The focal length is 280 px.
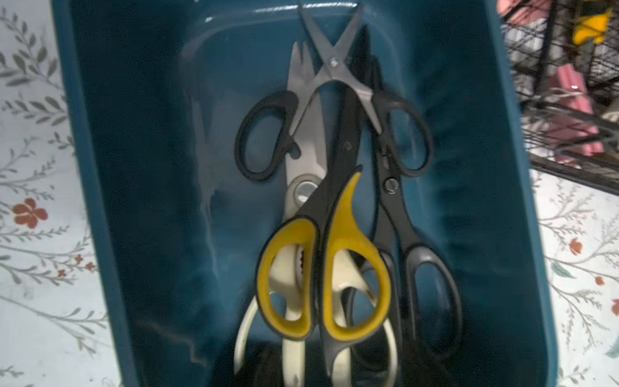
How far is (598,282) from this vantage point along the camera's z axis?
180mm

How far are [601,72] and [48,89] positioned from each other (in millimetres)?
348

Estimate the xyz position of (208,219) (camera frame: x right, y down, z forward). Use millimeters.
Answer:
(-56, 14, 162)

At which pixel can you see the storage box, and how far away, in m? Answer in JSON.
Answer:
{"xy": [133, 208], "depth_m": 0.112}

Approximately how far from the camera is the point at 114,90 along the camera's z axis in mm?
113

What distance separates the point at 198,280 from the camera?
15.0 centimetres

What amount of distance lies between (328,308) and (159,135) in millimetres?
112

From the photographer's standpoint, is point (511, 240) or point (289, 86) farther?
point (289, 86)

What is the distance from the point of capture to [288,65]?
6.61 inches

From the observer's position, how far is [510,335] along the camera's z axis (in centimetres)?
12.7

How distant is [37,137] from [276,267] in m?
0.14

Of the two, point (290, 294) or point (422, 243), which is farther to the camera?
point (422, 243)

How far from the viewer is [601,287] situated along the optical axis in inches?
7.09

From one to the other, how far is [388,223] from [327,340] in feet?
0.24

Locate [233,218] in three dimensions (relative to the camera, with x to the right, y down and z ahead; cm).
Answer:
(-4.2, 1.3, 16.3)

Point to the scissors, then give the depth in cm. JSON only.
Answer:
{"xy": [328, 224], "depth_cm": 14.0}

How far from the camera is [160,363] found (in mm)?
109

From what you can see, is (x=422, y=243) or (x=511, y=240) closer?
(x=511, y=240)

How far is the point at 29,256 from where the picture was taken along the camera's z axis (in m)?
0.16
